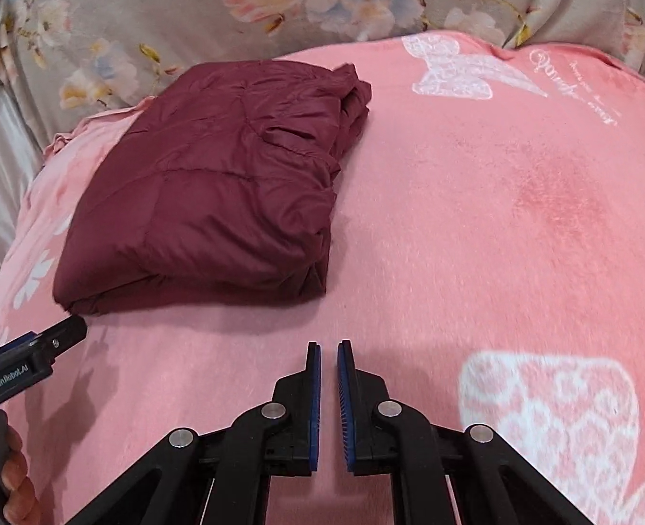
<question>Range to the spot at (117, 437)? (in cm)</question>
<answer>About 12.5 cm.</answer>
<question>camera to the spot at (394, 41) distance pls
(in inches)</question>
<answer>About 16.9 in.</answer>
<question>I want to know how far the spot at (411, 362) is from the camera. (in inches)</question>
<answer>About 4.8 in.</answer>
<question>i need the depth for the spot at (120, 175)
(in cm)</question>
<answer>About 15.6 cm.</answer>
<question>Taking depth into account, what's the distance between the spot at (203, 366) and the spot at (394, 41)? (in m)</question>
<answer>About 0.583 m.</answer>
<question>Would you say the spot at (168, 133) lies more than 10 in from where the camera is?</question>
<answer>No.</answer>
